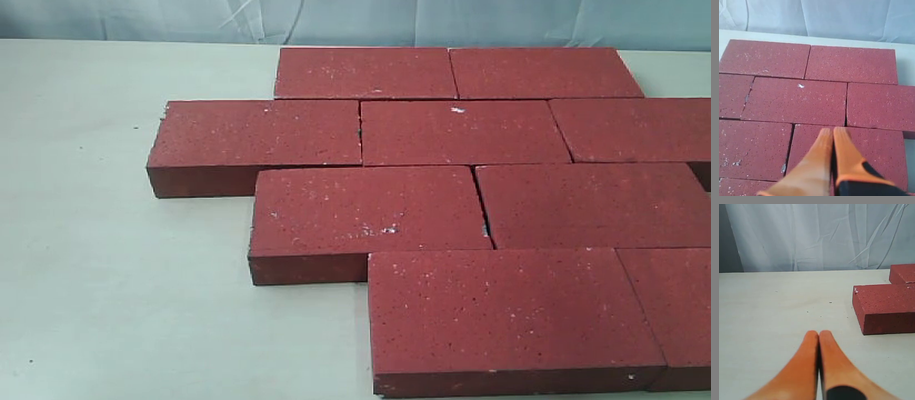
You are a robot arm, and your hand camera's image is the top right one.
Along its longest axis, how long is the laid bricks located at (796, 102) (cm)?
23.7 centimeters.
What is the depth value of the laid bricks located at (796, 102) (cm)?
49.1 centimeters.
